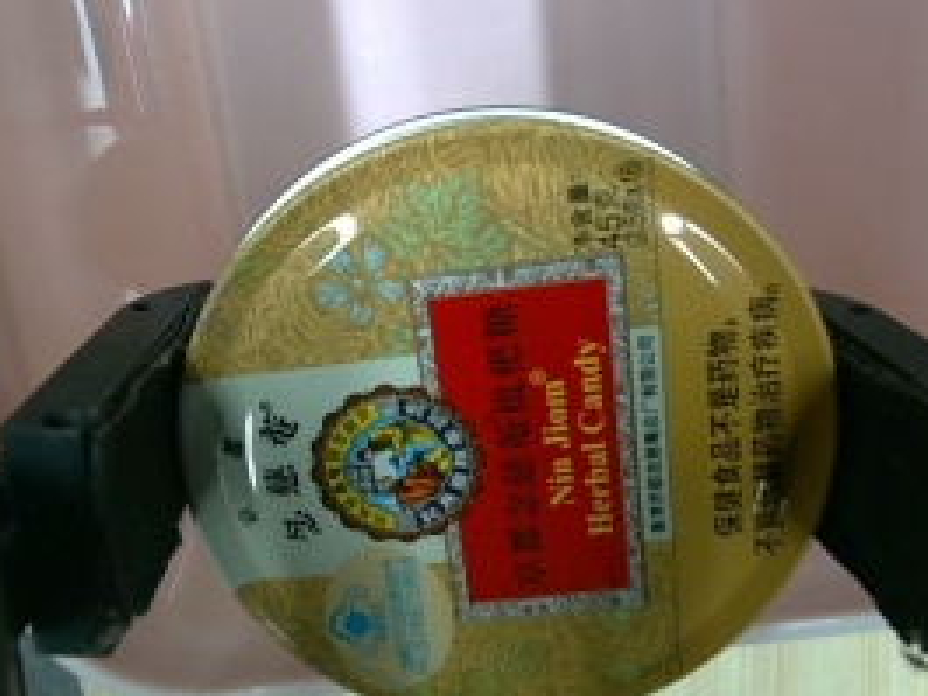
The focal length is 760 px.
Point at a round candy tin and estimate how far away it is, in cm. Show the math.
Location: (509, 386)
Endpoints: (187, 402), (831, 402)
Apparent span = 831 − 187 = 644 px
True span ≈ 5.9 cm
Depth = focal length × true span ÷ apparent span = 760 × 5.9 ÷ 644 = 7.0 cm
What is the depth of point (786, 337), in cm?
6.7
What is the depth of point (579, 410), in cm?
6.7
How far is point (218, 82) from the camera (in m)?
0.208
